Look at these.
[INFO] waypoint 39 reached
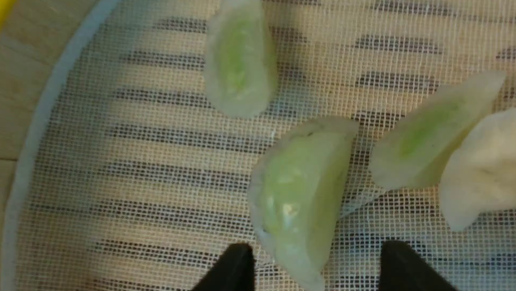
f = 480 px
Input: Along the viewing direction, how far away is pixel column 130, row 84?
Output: 176 mm
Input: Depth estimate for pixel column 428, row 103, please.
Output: 153 mm
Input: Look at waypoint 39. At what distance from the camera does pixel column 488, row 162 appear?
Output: 138 mm
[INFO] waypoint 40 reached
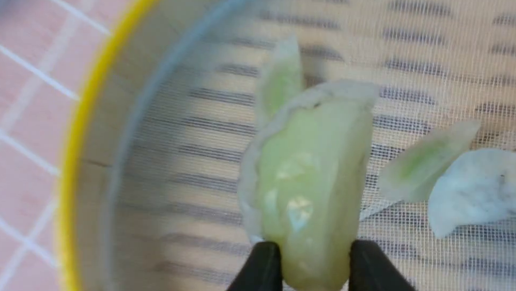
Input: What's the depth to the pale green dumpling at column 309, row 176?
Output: 104 mm
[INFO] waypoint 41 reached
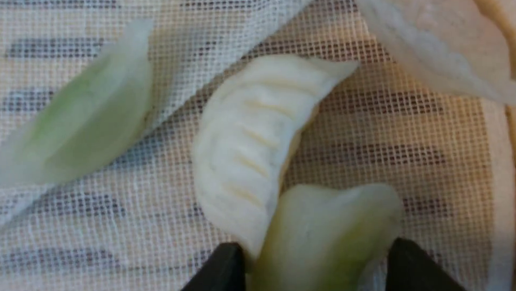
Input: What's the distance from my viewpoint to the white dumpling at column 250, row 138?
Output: 107 mm
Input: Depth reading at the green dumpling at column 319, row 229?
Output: 100 mm
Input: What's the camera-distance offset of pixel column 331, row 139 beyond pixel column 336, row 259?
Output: 28 mm
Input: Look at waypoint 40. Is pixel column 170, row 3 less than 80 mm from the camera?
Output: no
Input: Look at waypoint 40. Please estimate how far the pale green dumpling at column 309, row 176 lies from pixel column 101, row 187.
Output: 139 mm
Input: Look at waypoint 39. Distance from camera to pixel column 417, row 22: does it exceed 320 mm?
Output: no
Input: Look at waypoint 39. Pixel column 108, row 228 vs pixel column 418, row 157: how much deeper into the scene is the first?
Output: 28 mm
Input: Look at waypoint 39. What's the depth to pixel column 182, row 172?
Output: 172 mm
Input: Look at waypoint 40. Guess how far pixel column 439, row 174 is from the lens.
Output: 195 mm
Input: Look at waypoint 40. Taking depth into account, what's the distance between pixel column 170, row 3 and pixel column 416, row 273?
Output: 157 mm
